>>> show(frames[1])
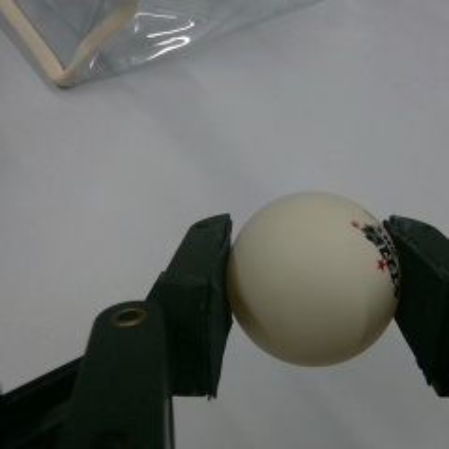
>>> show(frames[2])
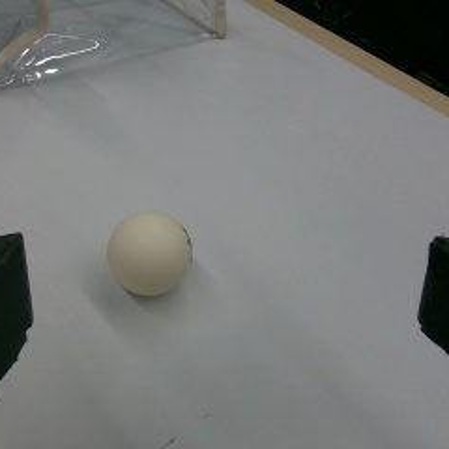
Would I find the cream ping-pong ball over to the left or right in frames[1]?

right

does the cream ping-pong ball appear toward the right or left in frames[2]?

left

